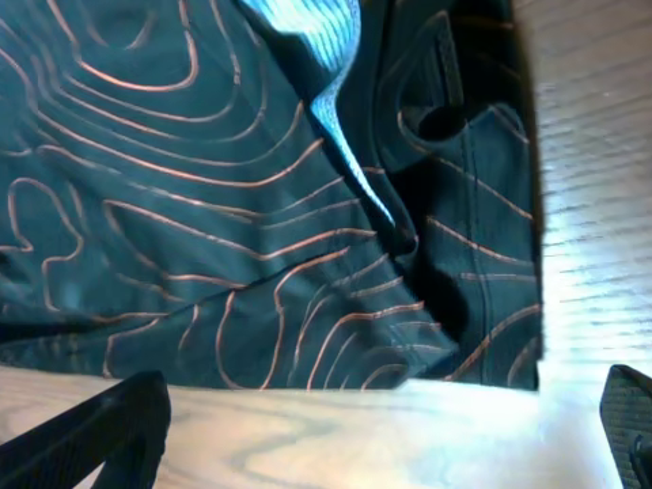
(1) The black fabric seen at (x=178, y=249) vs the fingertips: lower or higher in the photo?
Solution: Higher.
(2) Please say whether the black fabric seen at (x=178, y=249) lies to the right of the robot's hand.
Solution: No.
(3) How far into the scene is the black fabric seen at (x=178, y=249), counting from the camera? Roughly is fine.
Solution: Around 0.18 m.
